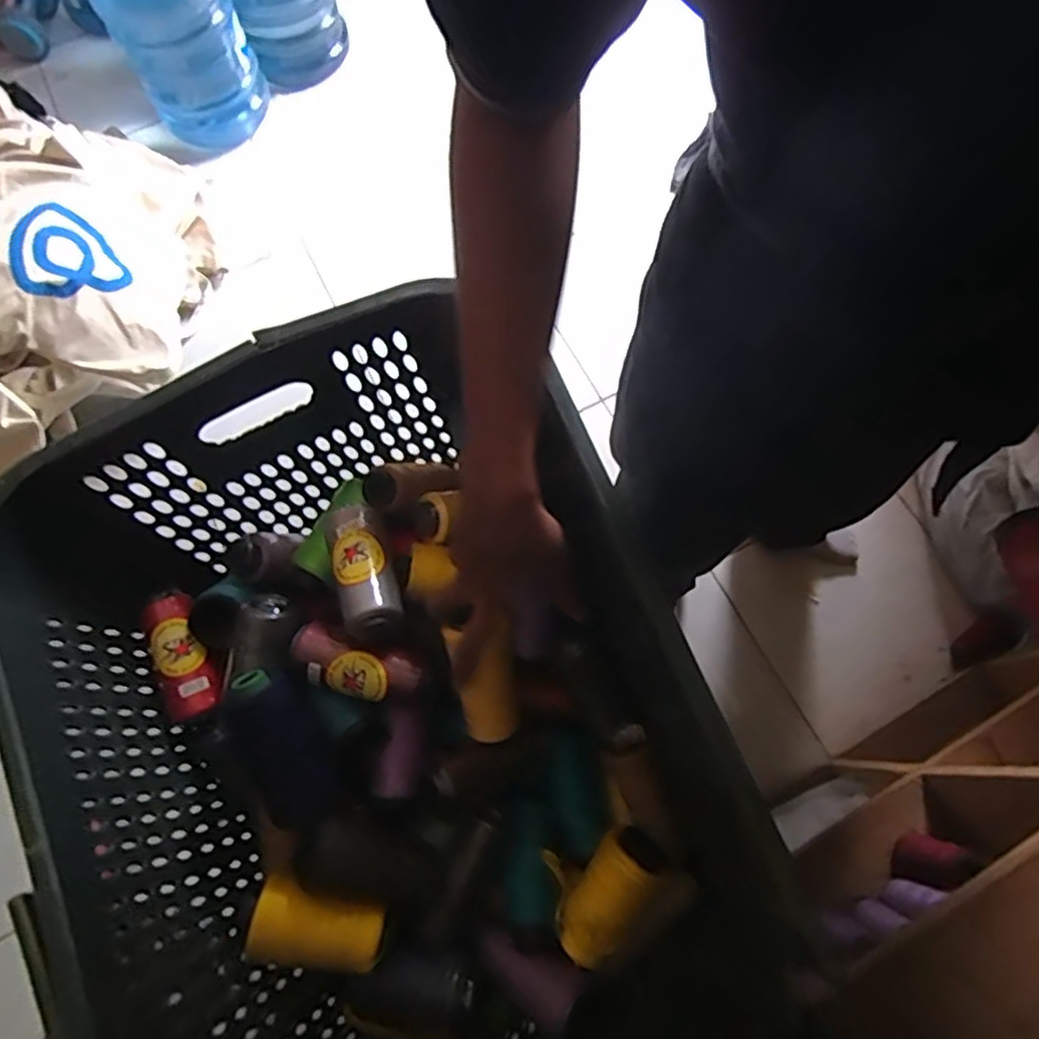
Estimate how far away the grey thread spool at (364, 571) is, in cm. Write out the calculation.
Opposite edges: (349, 506), (376, 631)
True size ≈ 10.3 cm
Apparent size = √((376 − 349)² + (631 − 506)²) = 128 px
Focal length ≈ 670 px
Depth = focal length × true size ÷ apparent size = 670 × 10.3 ÷ 128 = 53.9 cm
